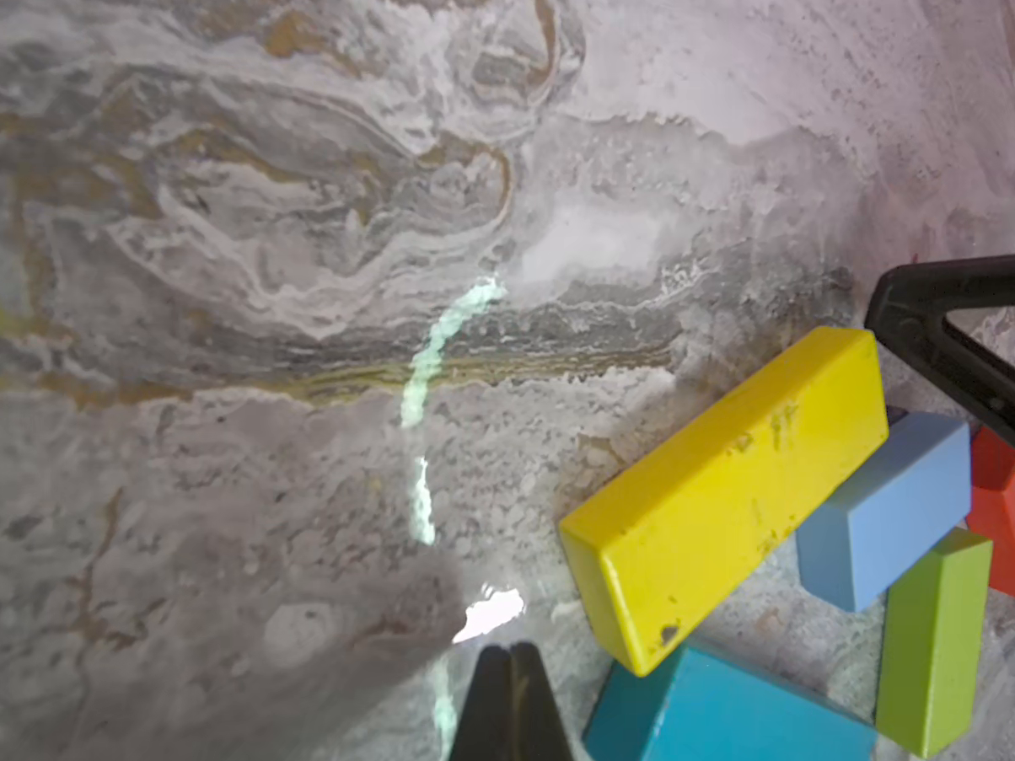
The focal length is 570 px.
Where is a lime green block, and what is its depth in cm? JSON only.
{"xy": [940, 594], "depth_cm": 16.9}
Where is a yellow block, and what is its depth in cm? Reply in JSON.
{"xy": [676, 531], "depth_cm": 10.8}
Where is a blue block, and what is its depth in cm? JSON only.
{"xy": [710, 738], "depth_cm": 11.9}
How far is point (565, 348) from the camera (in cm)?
10.9
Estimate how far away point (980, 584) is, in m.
0.180
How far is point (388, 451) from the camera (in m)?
0.094
